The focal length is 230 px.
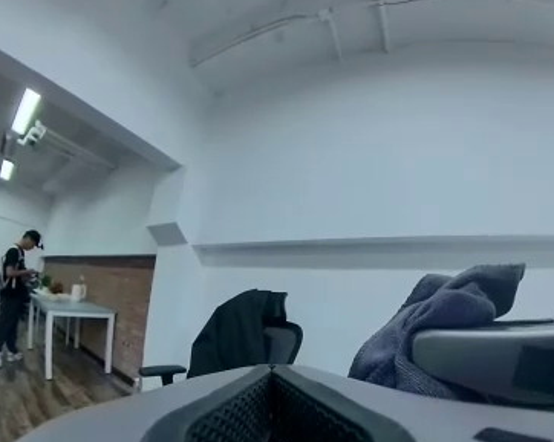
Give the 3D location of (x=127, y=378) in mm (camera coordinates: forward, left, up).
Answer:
(1848, 1614, -1658)

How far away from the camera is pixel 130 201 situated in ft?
8.37

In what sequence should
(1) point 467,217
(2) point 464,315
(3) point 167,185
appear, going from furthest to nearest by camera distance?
(3) point 167,185 > (1) point 467,217 > (2) point 464,315

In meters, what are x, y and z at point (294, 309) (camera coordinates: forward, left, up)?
(1.412, -0.117, -0.572)

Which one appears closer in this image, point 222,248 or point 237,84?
point 222,248

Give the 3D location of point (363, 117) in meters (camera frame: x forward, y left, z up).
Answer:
(1.504, -0.590, 0.724)

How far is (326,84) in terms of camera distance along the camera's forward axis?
1743 millimetres

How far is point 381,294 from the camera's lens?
4.035 ft

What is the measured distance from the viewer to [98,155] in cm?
292.7

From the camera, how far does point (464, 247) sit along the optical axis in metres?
1.11

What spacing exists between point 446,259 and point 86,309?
330.2 cm

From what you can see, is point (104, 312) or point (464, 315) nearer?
point (464, 315)

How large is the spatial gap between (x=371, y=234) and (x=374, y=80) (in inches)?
47.88

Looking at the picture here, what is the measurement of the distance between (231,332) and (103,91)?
1.76 m

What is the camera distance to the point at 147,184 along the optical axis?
2.48 m

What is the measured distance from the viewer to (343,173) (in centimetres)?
142.3

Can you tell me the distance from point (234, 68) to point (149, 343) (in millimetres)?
2633

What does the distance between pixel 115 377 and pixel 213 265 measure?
188.6cm

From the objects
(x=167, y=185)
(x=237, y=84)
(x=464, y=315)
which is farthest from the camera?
(x=237, y=84)

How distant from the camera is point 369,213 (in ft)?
4.17

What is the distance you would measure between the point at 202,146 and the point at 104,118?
3.002 feet

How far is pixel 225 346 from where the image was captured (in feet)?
3.53

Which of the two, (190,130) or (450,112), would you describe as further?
(190,130)
